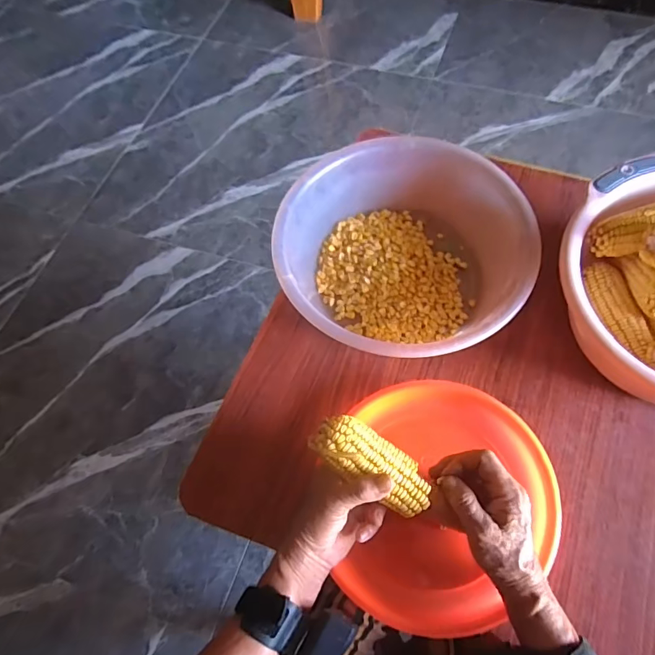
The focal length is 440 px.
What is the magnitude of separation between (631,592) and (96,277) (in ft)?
4.080

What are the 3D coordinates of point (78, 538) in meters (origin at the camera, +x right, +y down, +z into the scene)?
(-0.492, 0.429, 0.885)

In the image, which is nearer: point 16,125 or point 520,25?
point 16,125

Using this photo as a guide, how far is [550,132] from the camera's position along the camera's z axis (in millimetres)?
1292

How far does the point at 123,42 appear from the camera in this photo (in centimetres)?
159.3

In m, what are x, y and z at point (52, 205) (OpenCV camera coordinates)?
(-0.723, -0.309, 1.292)

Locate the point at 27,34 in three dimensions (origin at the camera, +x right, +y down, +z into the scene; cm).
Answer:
(-92.4, -89.6, 158.7)

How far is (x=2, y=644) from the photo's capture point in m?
0.819

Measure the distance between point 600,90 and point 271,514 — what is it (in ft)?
5.252

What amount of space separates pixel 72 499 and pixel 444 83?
4.962ft

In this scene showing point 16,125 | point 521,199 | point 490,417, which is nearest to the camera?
point 490,417

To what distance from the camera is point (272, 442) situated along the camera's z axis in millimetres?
484

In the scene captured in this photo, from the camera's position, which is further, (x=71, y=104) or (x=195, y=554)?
(x=71, y=104)

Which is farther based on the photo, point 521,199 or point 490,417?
point 521,199

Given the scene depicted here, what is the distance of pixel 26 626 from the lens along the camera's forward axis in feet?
2.730

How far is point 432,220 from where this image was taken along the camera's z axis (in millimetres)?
604

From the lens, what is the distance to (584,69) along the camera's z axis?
1444 mm

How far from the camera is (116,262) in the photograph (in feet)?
3.953

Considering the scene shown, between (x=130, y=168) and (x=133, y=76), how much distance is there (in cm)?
37.3

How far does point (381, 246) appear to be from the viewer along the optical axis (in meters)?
0.570

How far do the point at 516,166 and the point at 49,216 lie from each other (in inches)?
47.53

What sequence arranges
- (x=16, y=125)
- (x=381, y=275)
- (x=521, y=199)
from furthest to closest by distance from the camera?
(x=16, y=125)
(x=381, y=275)
(x=521, y=199)

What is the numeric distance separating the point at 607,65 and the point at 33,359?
1847mm
